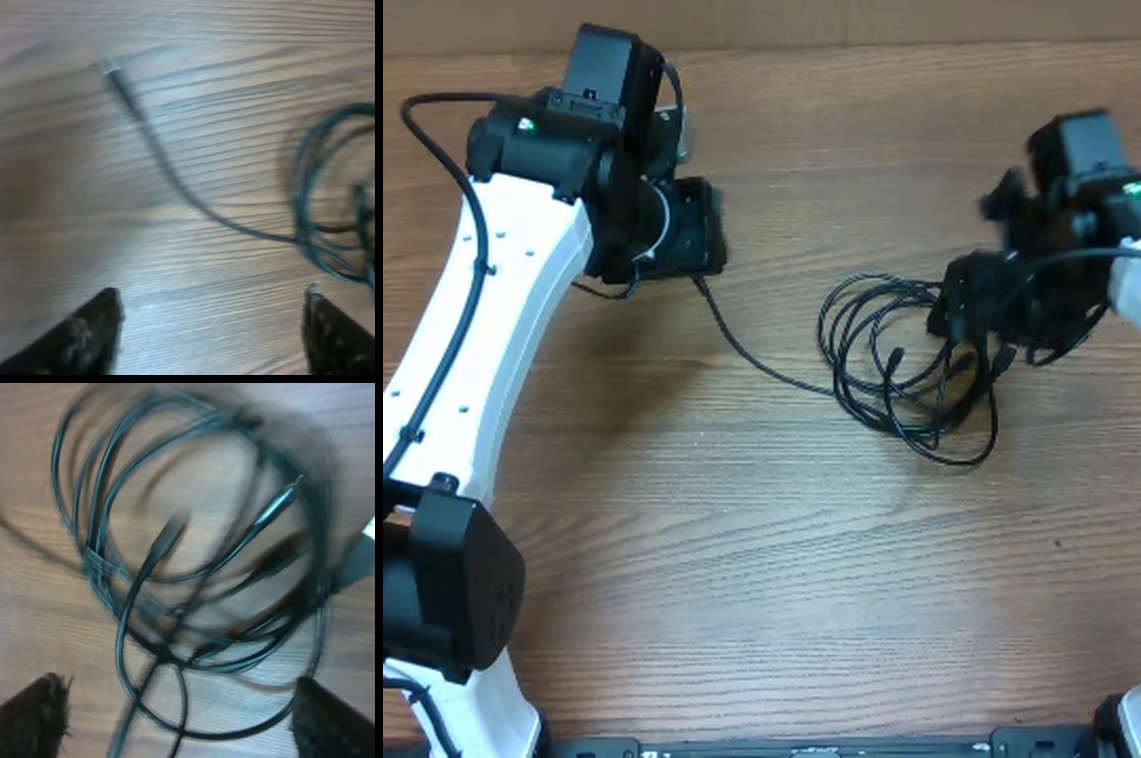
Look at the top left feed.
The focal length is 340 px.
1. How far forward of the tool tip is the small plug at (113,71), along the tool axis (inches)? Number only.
7.0
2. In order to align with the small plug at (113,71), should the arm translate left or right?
left
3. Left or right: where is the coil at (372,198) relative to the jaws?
right
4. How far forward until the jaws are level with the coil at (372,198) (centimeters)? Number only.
21.6
